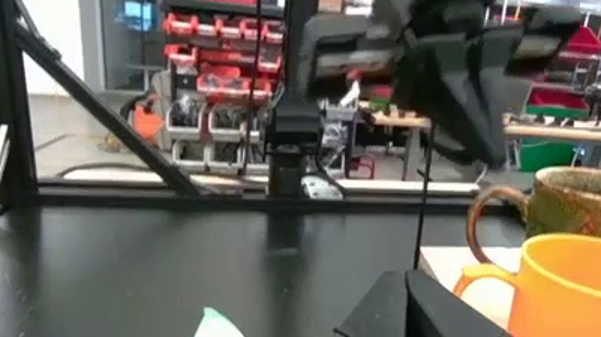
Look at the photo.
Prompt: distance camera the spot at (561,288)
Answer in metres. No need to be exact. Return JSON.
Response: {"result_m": 0.2}

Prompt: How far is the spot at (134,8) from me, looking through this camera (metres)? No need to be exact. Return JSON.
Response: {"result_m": 4.9}

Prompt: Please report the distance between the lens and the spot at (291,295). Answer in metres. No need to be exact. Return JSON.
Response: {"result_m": 0.5}

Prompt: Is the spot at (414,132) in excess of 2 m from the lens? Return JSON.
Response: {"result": true}

